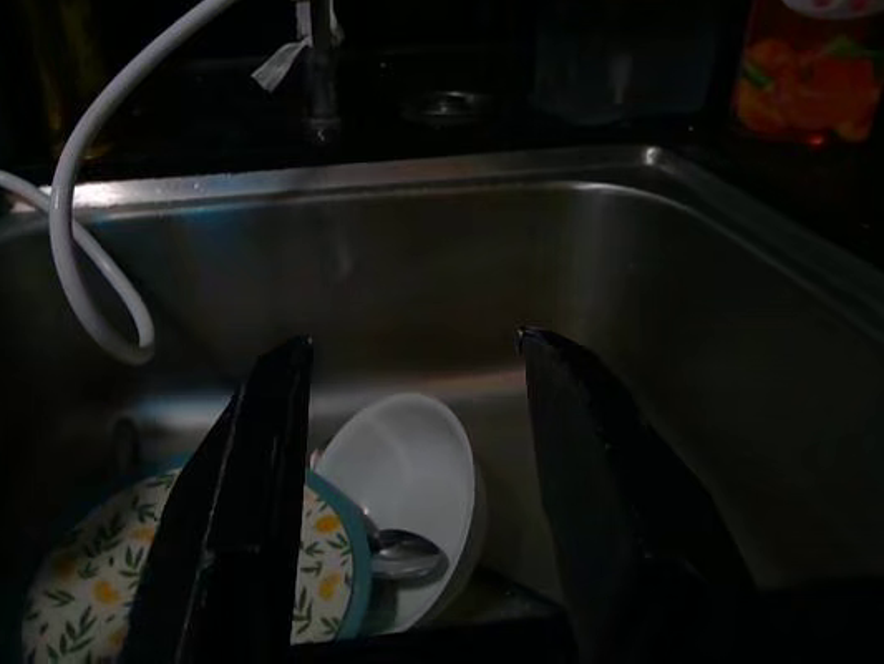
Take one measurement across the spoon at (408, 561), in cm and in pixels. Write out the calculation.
Real size ≈ 3.1 cm
Edge pixels: (408, 532), (408, 580)
Size in pixels = 580 - 532 = 48 px
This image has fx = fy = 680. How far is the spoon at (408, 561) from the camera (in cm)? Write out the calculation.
Depth = focal length * real size / size in pixels = 680 * 3.1 / 48 = 43.9 cm
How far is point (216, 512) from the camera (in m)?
0.07
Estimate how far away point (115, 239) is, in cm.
51.9
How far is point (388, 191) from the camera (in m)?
0.53
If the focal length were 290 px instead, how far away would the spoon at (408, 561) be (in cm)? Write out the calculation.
Depth = focal length * real size / size in pixels = 290 * 3.1 / 48 = 18.7 cm
